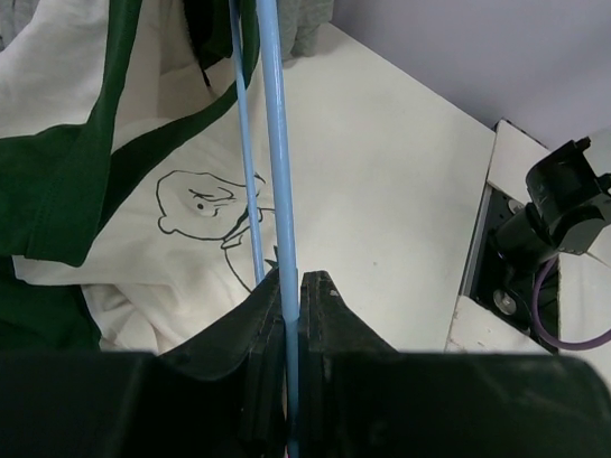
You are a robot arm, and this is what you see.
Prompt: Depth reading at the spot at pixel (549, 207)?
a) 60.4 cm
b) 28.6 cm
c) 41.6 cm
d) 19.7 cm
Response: c

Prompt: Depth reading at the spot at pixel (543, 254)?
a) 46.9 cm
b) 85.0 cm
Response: a

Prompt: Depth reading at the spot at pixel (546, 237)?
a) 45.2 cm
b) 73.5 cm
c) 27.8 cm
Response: a

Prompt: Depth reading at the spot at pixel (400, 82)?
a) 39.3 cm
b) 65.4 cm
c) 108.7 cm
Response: b

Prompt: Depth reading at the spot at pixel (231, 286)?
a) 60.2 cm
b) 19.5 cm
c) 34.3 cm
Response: c

